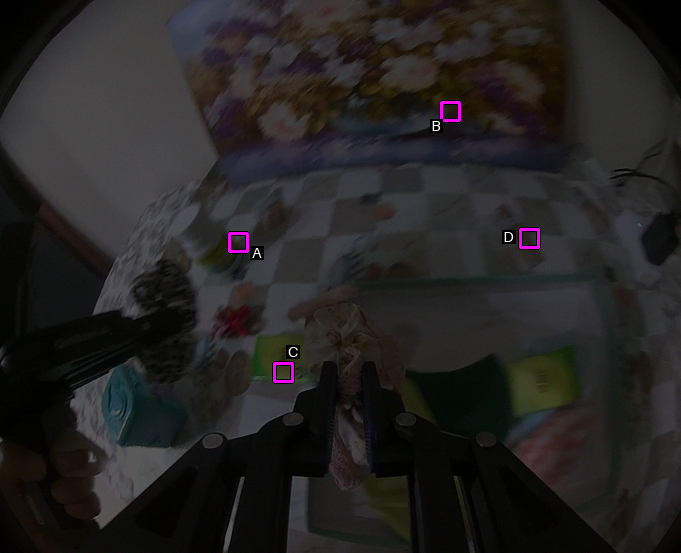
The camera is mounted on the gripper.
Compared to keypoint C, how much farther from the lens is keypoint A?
roughly 13.2 cm
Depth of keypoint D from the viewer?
roughly 24.7 cm
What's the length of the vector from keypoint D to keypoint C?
roughly 30.8 cm
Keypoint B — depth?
roughly 27.1 cm
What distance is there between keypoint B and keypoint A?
roughly 36.3 cm
